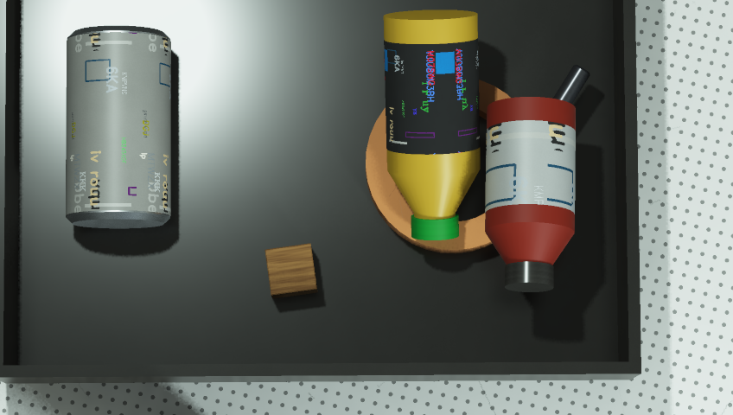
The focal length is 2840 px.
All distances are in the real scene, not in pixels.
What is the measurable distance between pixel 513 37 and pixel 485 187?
0.10m

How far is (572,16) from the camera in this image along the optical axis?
1.85 metres

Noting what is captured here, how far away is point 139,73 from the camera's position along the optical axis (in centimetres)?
177.9

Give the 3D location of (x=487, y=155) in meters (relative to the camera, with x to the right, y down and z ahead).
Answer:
(0.075, -0.032, 1.763)

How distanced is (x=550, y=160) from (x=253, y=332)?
0.754ft

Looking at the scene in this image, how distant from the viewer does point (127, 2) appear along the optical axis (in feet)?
6.06

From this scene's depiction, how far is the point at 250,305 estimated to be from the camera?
5.988 ft

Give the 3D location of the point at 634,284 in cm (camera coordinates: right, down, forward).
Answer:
(16.6, 4.7, 175.5)

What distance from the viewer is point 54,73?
1.84 meters

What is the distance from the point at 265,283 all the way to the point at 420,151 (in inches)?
5.81

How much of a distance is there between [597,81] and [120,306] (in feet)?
1.12

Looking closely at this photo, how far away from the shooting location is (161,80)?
1.79 m

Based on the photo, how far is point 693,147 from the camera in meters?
1.84

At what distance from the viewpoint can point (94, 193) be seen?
176.9cm
